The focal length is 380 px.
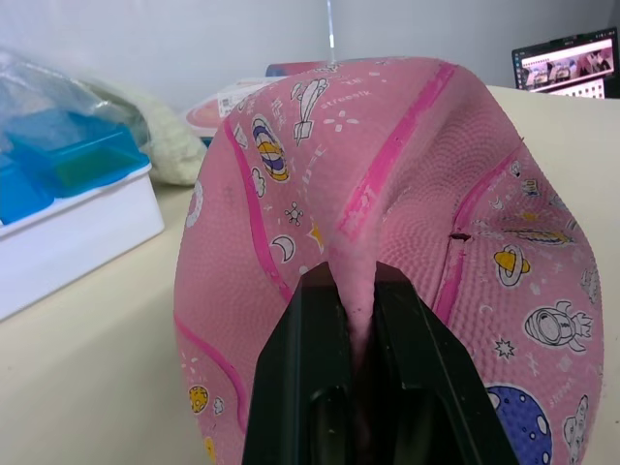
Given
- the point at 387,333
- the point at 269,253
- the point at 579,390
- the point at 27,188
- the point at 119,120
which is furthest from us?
the point at 119,120

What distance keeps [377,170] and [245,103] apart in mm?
66

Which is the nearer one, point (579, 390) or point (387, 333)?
point (387, 333)

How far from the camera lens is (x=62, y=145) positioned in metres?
0.297

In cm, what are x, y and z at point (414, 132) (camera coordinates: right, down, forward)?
(2.7, -2.6, 10.0)

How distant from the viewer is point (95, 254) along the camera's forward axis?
0.312 m

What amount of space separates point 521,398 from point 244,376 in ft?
0.252

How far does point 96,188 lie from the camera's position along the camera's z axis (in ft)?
0.967

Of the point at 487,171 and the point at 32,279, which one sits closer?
the point at 487,171

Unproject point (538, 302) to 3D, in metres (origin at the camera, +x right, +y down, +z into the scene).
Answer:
(0.061, 0.019, 0.101)

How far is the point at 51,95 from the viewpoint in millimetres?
329

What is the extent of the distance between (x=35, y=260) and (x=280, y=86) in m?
0.260

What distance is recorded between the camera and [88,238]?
304mm

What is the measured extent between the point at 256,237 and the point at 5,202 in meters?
0.236

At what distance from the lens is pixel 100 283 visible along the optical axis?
306 mm

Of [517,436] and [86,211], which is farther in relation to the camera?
[86,211]

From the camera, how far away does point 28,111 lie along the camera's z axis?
12.79 inches

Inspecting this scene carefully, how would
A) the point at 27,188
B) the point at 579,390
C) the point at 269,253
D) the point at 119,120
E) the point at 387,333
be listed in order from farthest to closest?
1. the point at 119,120
2. the point at 27,188
3. the point at 269,253
4. the point at 579,390
5. the point at 387,333

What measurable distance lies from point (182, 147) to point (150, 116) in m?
0.044

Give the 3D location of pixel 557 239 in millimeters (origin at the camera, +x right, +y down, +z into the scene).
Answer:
(81, 3, 123)

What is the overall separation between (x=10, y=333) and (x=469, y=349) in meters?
0.315

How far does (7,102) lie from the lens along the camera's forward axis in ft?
1.060

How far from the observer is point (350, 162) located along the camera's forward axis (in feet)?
0.273
